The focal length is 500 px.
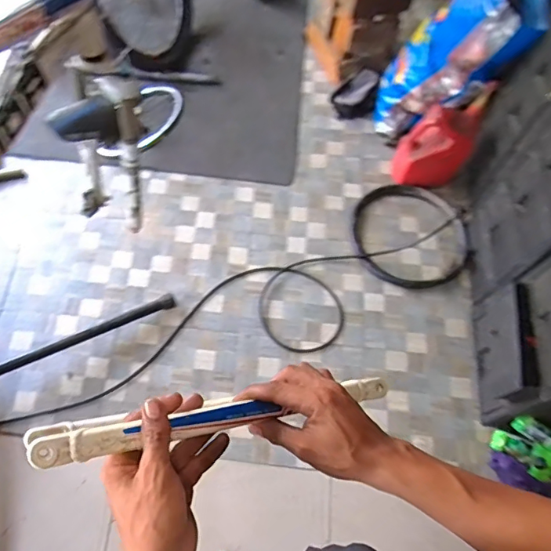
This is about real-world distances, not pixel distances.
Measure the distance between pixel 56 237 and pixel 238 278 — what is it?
652 millimetres

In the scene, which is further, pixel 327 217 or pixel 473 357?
pixel 327 217

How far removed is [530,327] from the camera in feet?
4.49

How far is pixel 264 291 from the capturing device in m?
1.62

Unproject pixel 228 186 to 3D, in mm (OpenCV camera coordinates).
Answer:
(-179, -327, 1864)

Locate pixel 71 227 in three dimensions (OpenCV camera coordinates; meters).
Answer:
(-0.718, -0.168, 1.697)

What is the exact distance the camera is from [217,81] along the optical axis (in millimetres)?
2071

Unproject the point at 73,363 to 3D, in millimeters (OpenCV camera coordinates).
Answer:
(-619, 269, 1443)

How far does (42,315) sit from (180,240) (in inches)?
20.73

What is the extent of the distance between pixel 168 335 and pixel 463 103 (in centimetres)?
134.2

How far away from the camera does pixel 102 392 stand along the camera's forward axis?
55.69 inches

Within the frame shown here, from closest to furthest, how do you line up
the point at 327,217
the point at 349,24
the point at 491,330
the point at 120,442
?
1. the point at 120,442
2. the point at 491,330
3. the point at 327,217
4. the point at 349,24

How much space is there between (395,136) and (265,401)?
1.75m

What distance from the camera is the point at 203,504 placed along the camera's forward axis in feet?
4.17

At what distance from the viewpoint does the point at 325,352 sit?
5.095 feet

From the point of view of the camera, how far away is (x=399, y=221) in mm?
1819

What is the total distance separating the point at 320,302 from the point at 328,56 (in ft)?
3.72

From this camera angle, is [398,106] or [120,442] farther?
[398,106]

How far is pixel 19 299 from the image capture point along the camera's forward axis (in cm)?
153.2

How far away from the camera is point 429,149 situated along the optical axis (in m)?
1.79

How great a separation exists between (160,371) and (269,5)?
1769mm

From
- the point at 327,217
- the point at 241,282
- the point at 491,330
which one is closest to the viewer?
the point at 491,330

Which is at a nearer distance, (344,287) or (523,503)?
(523,503)
